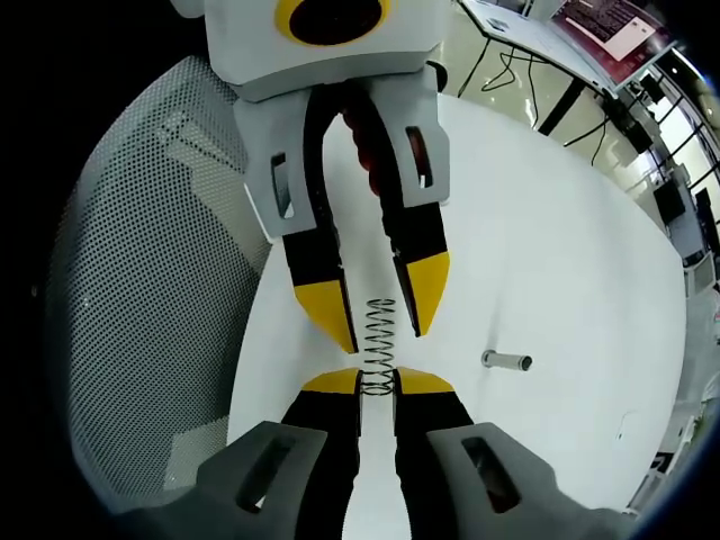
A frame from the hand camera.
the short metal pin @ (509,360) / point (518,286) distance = 9 cm
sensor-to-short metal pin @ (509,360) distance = 15 cm
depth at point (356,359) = 19 cm
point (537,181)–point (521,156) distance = 4 cm
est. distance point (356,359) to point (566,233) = 29 cm
